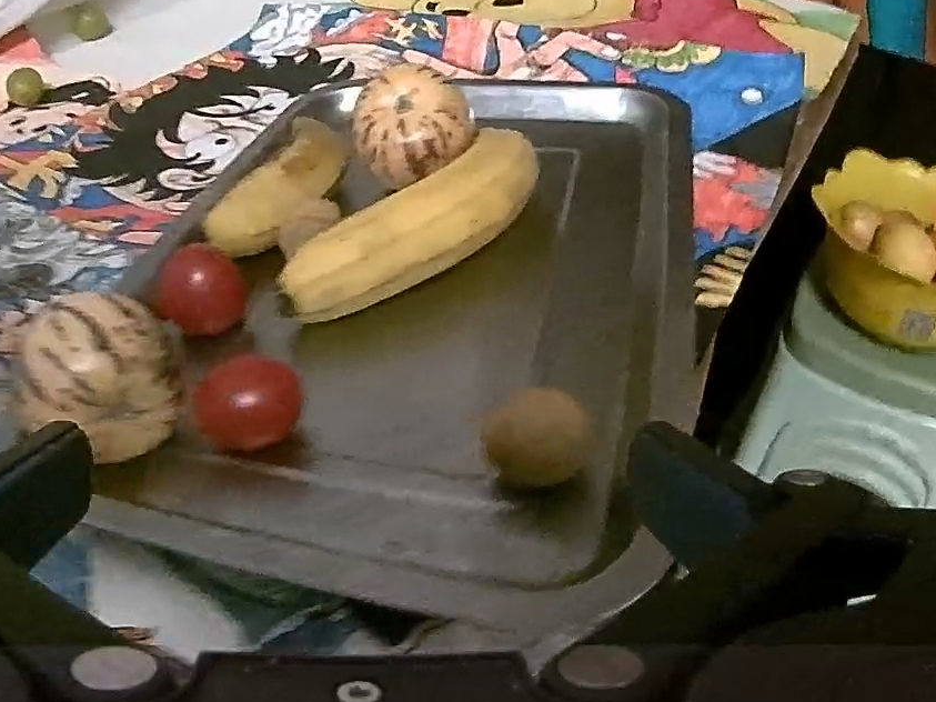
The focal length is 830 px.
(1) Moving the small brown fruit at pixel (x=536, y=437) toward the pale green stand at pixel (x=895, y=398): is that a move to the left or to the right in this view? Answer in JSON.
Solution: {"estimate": "right"}
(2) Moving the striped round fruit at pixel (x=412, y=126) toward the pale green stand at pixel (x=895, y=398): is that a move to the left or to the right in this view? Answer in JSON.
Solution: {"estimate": "right"}
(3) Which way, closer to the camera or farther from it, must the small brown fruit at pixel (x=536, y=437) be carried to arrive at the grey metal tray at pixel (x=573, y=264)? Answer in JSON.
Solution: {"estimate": "farther"}
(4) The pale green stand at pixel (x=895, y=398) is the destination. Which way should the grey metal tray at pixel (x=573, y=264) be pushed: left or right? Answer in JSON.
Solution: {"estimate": "right"}
